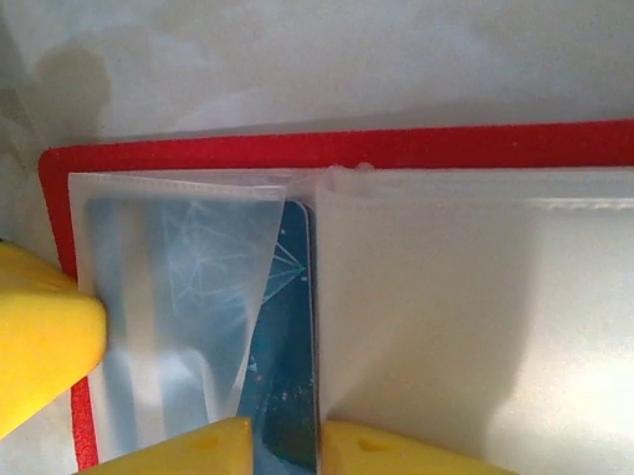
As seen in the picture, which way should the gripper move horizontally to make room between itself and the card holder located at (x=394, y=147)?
left
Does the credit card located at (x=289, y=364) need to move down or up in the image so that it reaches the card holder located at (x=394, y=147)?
up
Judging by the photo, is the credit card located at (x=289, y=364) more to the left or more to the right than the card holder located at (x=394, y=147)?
left
